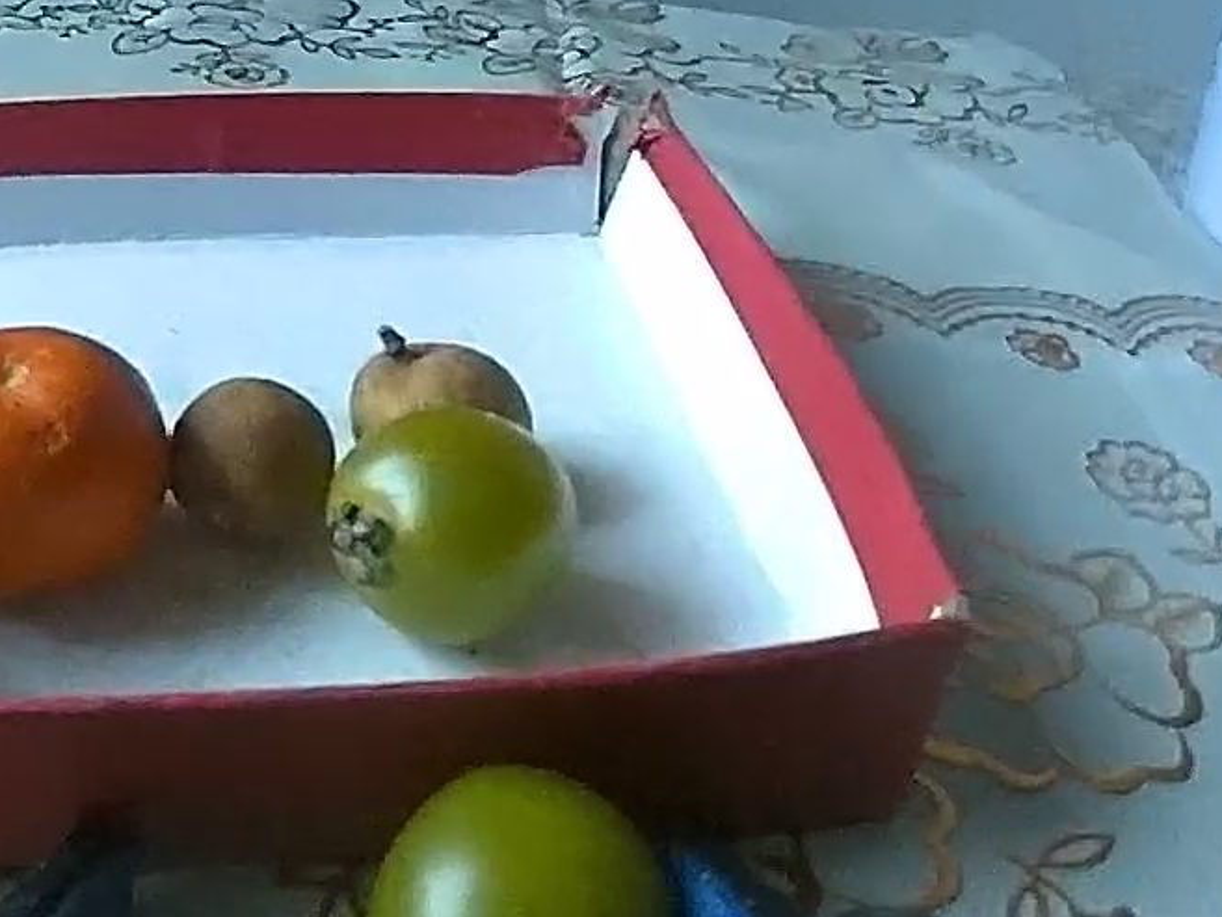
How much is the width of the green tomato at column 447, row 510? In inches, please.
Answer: around 1.3 in
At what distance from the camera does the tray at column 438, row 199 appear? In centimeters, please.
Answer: around 31.3 cm
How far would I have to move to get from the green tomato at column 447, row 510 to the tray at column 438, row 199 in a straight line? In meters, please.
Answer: around 0.143 m
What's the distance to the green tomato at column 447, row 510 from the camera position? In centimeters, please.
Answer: around 18.9 cm
